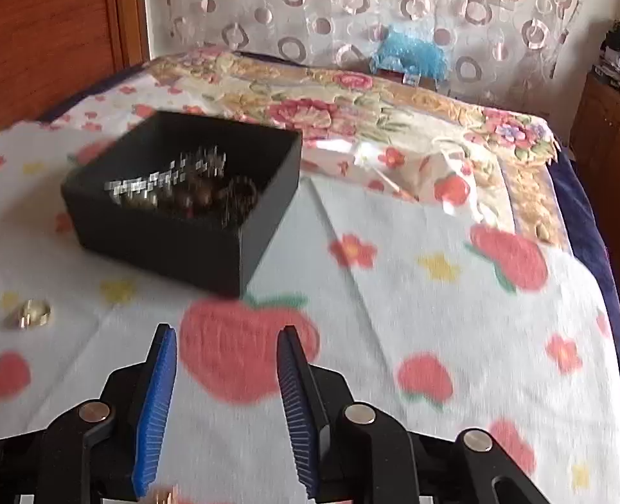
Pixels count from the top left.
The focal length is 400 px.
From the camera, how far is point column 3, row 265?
22.4cm

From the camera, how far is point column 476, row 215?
65.6cm

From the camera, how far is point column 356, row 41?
181.7cm

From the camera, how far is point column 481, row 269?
28.0cm

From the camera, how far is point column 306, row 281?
25.2cm

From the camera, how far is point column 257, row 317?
22.8cm

